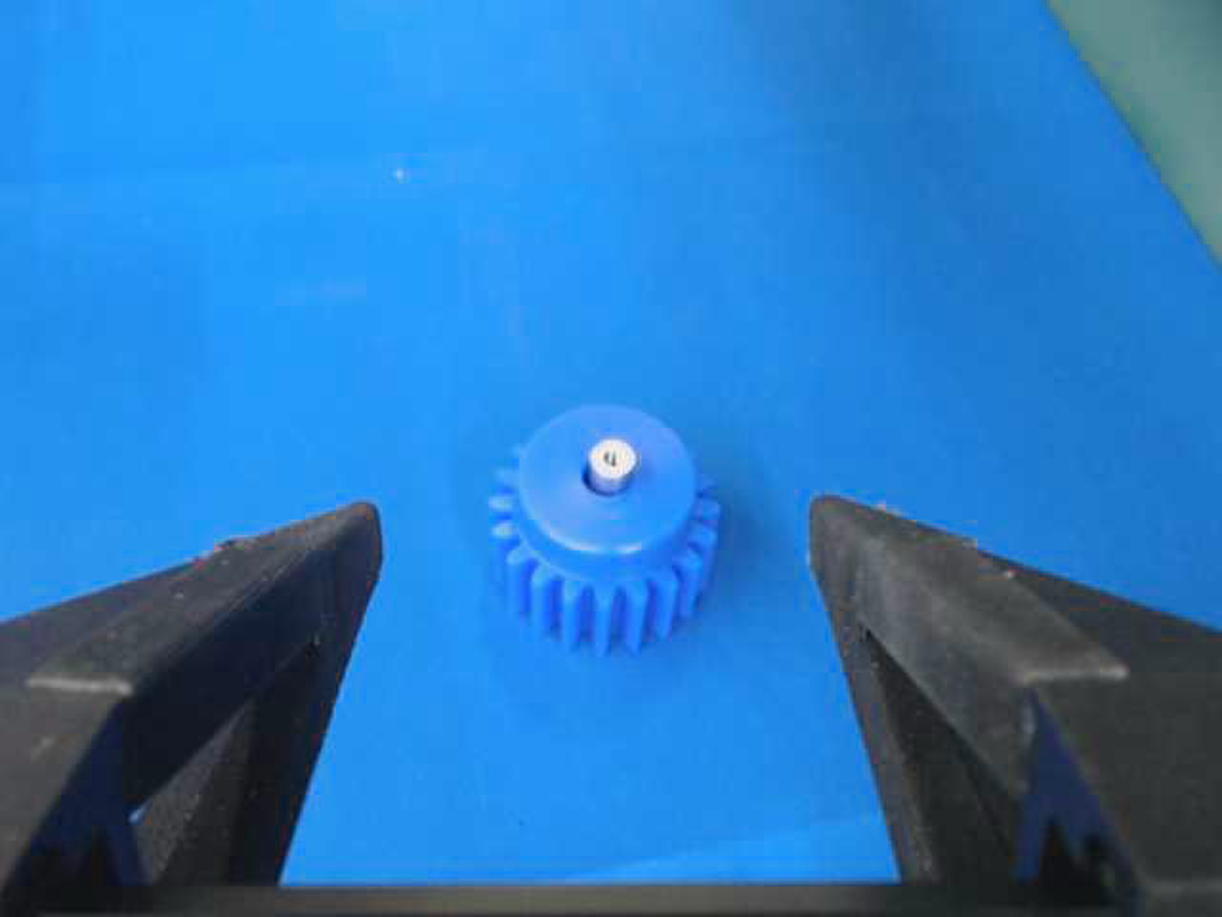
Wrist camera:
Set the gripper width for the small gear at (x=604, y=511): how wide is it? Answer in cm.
around 6.2 cm
